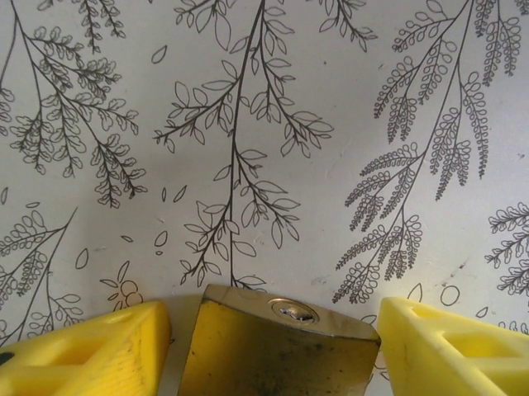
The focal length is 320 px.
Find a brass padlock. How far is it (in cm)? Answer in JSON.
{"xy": [261, 344], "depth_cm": 7.7}
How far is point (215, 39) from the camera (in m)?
0.085
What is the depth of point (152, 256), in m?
0.092
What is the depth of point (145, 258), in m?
0.092
